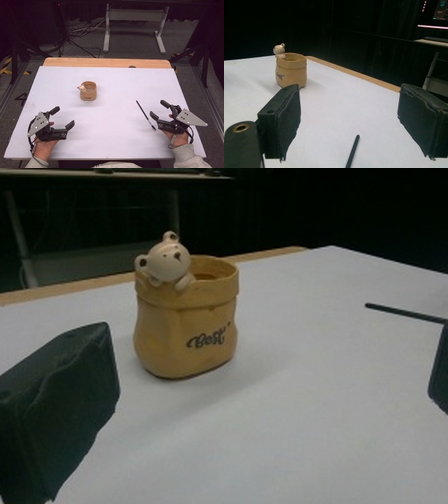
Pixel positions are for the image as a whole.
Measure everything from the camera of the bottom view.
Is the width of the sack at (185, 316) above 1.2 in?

Yes

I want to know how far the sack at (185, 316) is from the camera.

Looks like 8.9 in.

